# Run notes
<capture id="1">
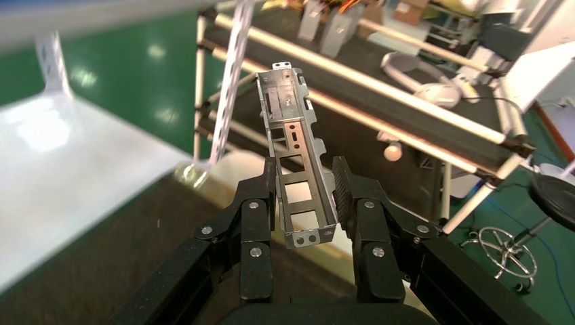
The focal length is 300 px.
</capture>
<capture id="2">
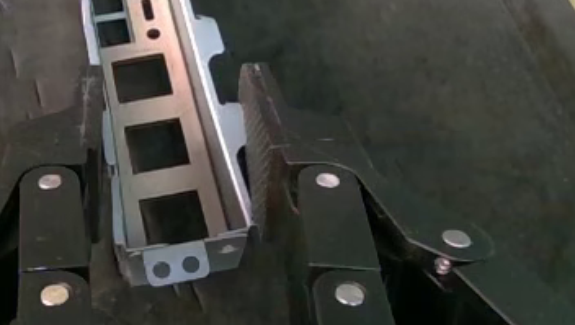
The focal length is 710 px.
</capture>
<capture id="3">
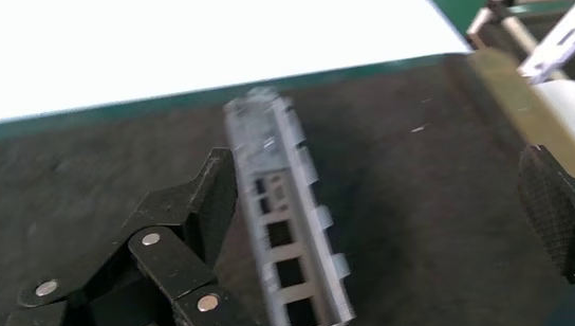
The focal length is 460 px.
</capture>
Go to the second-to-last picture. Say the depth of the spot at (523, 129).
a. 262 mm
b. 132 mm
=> a.
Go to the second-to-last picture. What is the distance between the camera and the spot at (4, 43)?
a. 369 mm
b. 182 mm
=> b.
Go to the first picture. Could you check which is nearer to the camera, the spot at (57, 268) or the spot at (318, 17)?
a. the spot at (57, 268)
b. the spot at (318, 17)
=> a.
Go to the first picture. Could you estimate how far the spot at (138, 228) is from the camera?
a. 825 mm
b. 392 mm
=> b.
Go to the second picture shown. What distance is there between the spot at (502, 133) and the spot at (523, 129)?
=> 9 mm
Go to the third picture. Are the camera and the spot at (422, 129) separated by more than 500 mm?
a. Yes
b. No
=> b.
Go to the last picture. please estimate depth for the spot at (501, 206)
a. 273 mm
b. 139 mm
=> a.
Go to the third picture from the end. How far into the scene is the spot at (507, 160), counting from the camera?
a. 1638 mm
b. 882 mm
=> b.
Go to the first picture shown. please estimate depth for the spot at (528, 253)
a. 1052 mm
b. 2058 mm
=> b.
